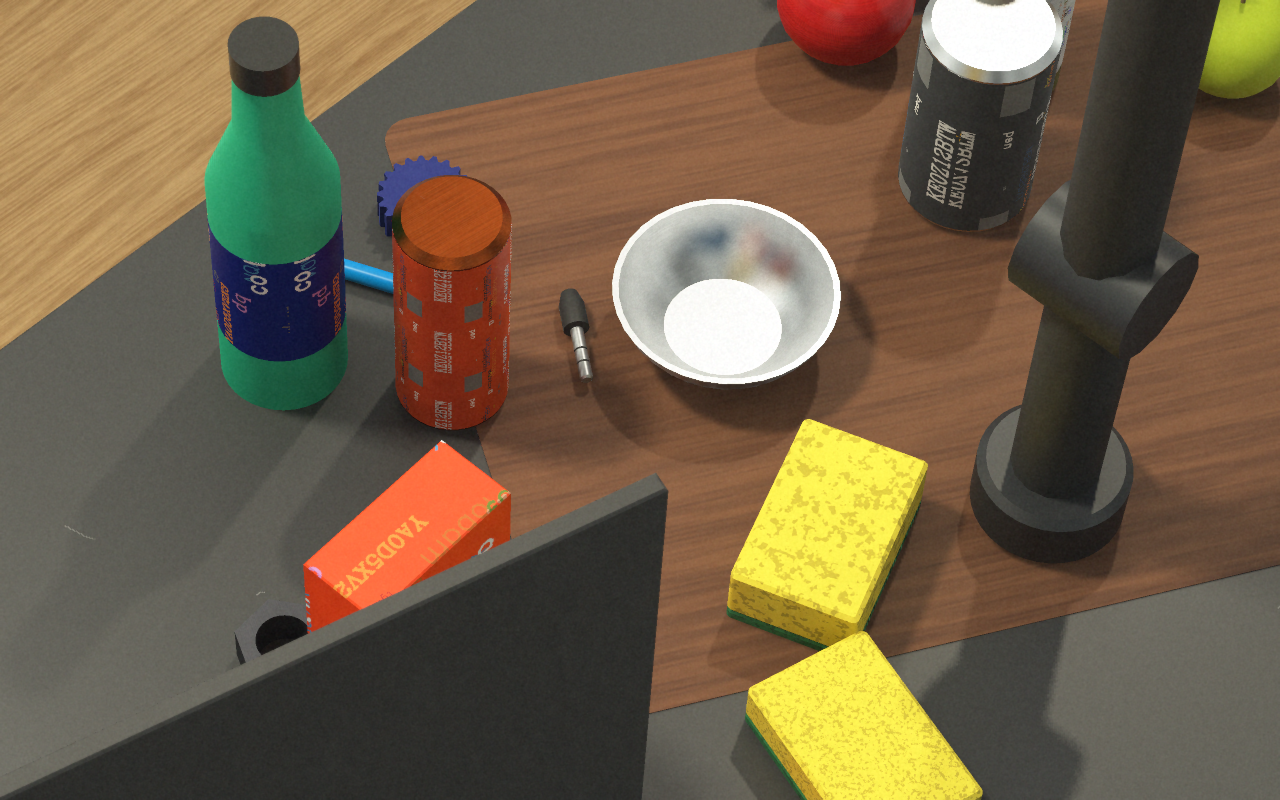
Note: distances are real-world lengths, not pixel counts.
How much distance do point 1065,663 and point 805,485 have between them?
14.2 cm

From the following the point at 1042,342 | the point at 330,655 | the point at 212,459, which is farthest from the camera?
the point at 212,459

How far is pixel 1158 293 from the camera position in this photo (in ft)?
5.060

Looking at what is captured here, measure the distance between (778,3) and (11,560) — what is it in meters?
0.474

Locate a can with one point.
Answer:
[978, 109]

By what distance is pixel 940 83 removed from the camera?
1.721 m

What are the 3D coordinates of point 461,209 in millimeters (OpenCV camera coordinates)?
(-79, -84, 1631)

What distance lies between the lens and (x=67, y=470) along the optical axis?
170.6 centimetres

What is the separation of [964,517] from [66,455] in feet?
1.368

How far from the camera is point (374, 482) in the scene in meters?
1.709

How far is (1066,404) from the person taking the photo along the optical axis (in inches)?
63.59

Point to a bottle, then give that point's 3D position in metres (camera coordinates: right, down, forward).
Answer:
(275, 231), at (-0.159, -0.074, 1.615)

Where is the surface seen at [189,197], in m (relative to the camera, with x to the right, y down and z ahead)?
(-0.350, -0.157, 2.869)

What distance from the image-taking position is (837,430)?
1.691m

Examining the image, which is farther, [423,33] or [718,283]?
[423,33]

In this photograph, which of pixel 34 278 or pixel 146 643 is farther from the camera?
pixel 34 278

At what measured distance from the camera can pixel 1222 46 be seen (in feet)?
5.961

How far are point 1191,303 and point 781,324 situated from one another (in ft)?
0.658

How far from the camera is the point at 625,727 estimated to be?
4.301 feet
